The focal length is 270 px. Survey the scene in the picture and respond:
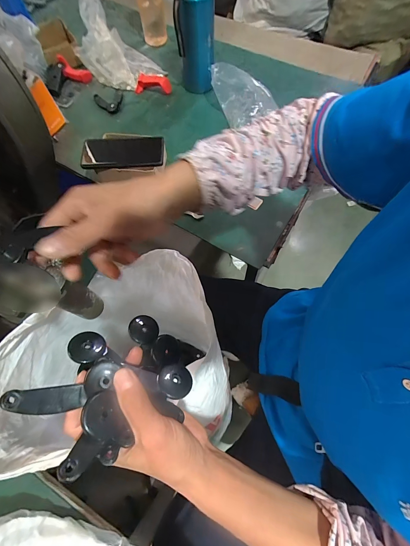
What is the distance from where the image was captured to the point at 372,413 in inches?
8.58

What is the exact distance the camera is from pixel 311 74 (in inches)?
31.47

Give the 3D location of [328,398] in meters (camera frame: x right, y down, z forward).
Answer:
(0.140, 0.141, 0.290)

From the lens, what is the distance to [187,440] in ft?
0.750

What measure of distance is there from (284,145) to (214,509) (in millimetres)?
365

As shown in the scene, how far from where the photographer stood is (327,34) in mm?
1545

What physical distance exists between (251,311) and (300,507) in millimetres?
392

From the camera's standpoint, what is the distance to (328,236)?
5.369ft

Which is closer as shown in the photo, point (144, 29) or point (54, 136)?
point (54, 136)

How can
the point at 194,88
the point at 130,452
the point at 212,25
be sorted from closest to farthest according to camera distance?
the point at 130,452
the point at 212,25
the point at 194,88

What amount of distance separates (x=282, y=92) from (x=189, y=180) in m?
0.732

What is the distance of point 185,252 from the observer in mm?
1526

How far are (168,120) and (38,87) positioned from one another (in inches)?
10.20

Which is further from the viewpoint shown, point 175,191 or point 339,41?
point 339,41

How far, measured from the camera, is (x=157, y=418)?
22.2 centimetres

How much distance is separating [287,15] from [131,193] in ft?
6.900

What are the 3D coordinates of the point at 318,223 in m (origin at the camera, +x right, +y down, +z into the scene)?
(0.667, -0.286, 1.565)

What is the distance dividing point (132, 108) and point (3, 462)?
0.717 m

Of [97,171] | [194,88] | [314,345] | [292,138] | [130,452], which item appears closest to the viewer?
[130,452]

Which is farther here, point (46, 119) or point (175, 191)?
point (46, 119)

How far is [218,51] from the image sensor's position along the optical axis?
83.1 centimetres

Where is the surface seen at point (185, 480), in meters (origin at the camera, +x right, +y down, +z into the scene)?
(-0.016, 0.177, 0.220)

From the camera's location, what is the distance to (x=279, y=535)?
0.219 m
